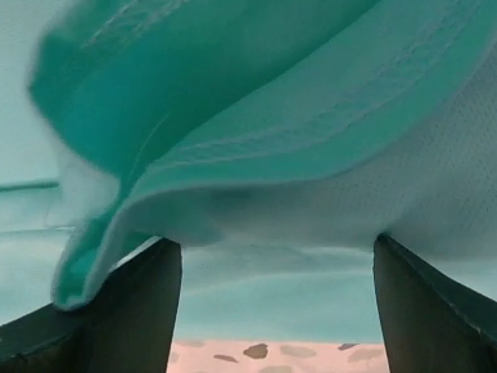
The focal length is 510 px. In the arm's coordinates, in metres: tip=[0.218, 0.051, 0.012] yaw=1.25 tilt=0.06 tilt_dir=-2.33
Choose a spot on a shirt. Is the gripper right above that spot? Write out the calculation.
Shirt: pixel (245, 64)
Going straight down, the gripper lands at: (276, 246)
Error right in the image ≈ -0.006 m
Error up in the image ≈ 0.063 m
Image right, in the arm's axes = (cos(yaw), sin(yaw)) = (cos(1.25), sin(1.25)) = (0.315, 0.949)
Image up, in the arm's axes = (-sin(yaw), cos(yaw)) = (-0.949, 0.315)
Move = error right × image right + error up × image up = -0.006 × (0.315, 0.949) + 0.063 × (-0.949, 0.315) = (-0.062, 0.014) m
Goal = tip + move = (0.218, 0.051) + (-0.062, 0.014) = (0.156, 0.065) m
Length of the move = √((-0.062)² + 0.014²) = 0.064 m
Lined up (within 0.02 m)? 0.064 ≥ 0.02, so no
